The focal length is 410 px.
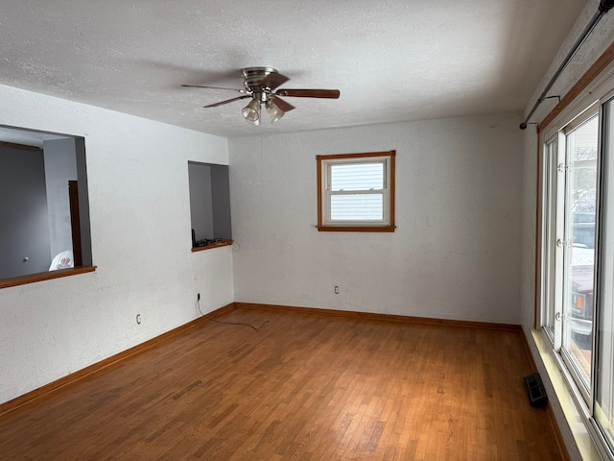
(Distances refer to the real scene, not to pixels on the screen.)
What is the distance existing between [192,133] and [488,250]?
3721 mm

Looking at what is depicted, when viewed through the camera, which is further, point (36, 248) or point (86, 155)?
point (36, 248)

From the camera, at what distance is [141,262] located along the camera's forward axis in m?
4.19

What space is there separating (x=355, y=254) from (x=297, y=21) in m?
3.44

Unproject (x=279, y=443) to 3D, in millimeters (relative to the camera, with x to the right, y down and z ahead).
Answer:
(-168, 1308, 2494)

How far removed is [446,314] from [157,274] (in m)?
3.32

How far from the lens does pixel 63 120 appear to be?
3.41 meters

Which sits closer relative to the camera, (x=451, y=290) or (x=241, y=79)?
(x=241, y=79)

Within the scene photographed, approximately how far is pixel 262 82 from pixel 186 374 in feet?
8.30

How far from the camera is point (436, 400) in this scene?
9.82 ft

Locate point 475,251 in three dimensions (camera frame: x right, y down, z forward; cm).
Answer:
(190, 23, 458)

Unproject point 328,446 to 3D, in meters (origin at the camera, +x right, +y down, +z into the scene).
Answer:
(0.13, 1.31, 2.46)

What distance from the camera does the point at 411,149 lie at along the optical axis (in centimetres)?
475

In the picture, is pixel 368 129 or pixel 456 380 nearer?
pixel 456 380

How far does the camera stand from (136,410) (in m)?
2.96

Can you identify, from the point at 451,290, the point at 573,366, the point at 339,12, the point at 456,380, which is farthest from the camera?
the point at 451,290

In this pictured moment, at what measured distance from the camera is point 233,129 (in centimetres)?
489

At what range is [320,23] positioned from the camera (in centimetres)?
204

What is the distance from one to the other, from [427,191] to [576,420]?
2.98 meters

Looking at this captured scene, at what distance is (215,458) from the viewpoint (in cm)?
235

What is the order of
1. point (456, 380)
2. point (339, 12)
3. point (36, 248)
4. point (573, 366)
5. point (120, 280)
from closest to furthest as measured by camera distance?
point (339, 12), point (573, 366), point (456, 380), point (120, 280), point (36, 248)

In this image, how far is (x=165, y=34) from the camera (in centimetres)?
212

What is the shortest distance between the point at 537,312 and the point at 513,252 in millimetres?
1191
